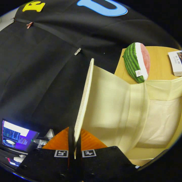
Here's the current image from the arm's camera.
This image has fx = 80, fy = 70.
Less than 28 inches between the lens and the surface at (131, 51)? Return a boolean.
true
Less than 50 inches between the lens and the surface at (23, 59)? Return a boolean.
true
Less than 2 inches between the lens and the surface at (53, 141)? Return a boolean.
false
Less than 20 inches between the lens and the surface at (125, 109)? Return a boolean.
true
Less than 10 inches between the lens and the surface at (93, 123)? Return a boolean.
true
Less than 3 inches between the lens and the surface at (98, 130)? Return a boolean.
false
